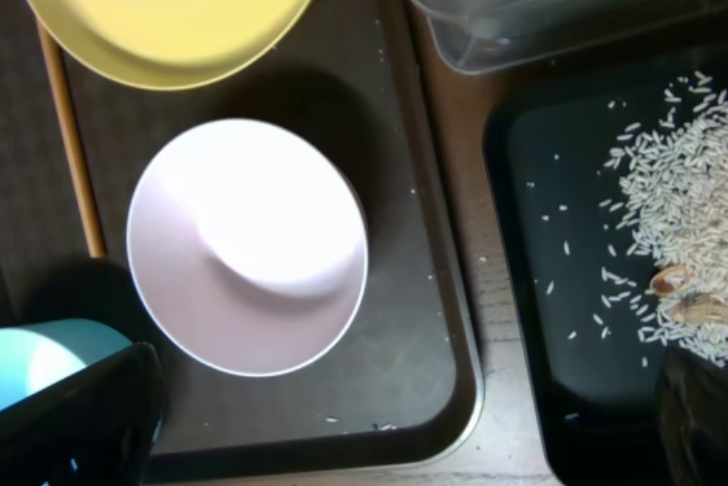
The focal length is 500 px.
How far forward along the tool axis does the black tray near (555, 121) sit relative to the gripper's fingertips? Measure in centimeters. Use a full sentence.
The forward distance from the fingertips along the approach axis to the black tray near (555, 121) is 16.4 cm.

Is the black tray near (555, 121) on the left or right of the gripper as seen in the photo? Use a full sentence.
To grasp the black tray near (555, 121), the jaws have to slide right.

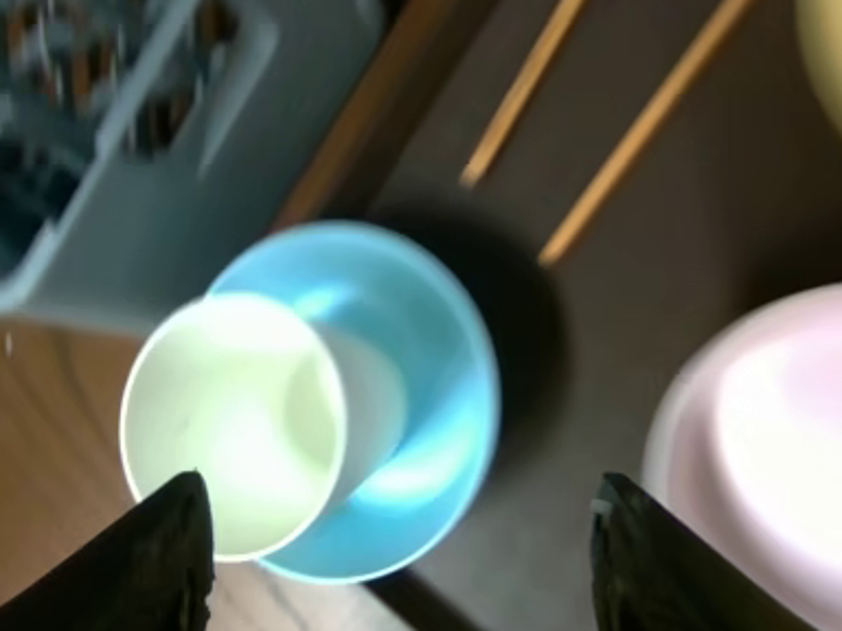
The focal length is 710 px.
How far forward along the tool axis does the cup near (264, 397) sit relative to the gripper's fingertips? Measure in centimeters. Use a full sentence.
The forward distance from the fingertips along the approach axis to the cup near (264, 397) is 10.1 cm.

Is the cup near (264, 397) on the left or right of the gripper as seen in the photo? Use a full sentence.
To grasp the cup near (264, 397), the jaws have to slide left.

